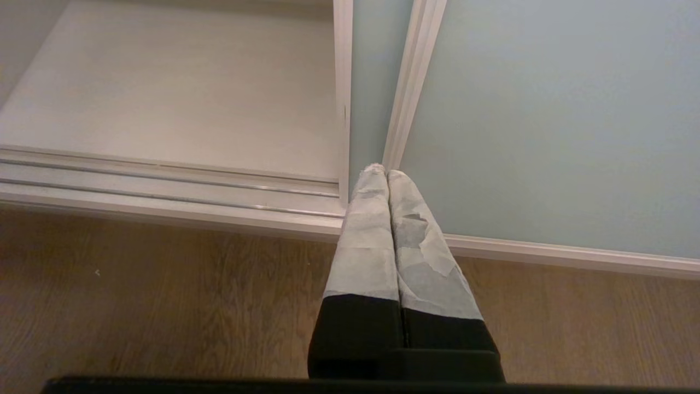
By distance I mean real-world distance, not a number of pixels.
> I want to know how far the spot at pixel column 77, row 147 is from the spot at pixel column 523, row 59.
81.6 centimetres
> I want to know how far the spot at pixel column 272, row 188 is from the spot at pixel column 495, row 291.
49.0 centimetres
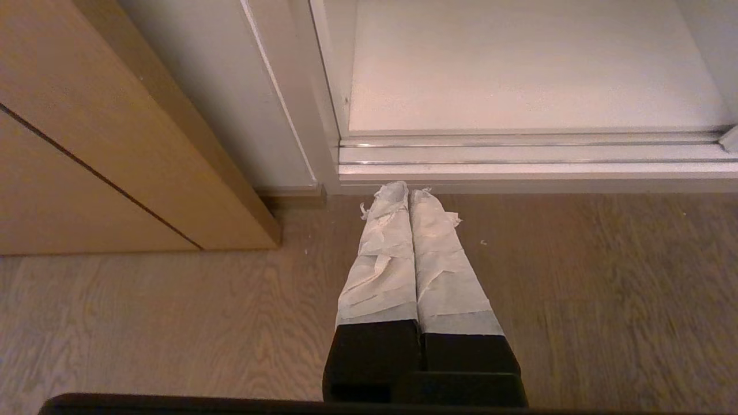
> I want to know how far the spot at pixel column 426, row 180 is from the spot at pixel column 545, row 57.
40.7 centimetres
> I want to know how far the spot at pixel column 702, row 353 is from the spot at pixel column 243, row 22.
87.8 centimetres
